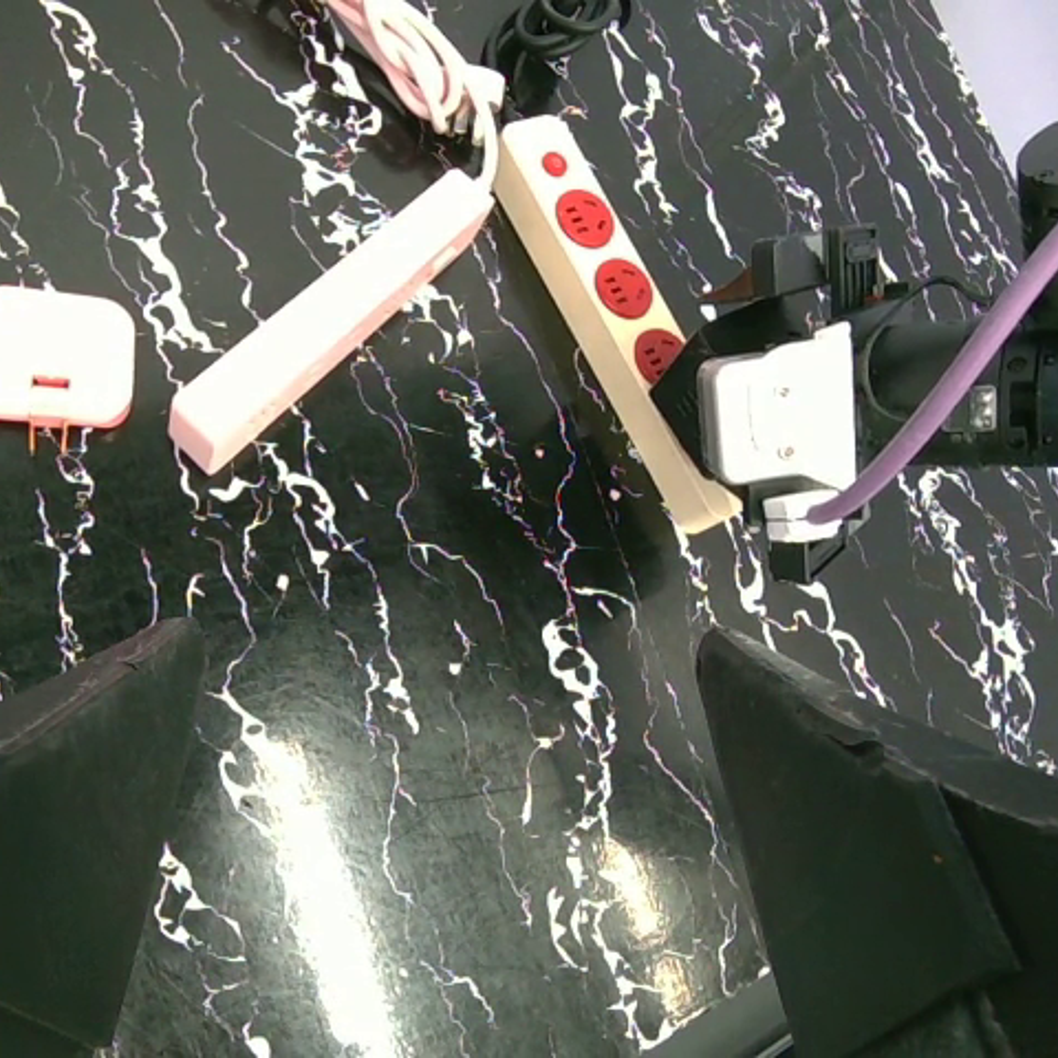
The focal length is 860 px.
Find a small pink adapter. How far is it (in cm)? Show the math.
Pixel: (47, 351)
Edge pixels: (44, 427), (55, 291)
Span in pixels = sqrt((55 - 44)**2 + (427 - 291)**2) = 136 px
True span ~ 5.9 cm
Distance from the camera = focal length * true span / span in pixels = 860 * 5.9 / 136 = 37.3 cm
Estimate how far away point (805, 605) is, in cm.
50.5
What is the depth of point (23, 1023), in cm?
9.0
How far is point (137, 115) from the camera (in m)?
0.42
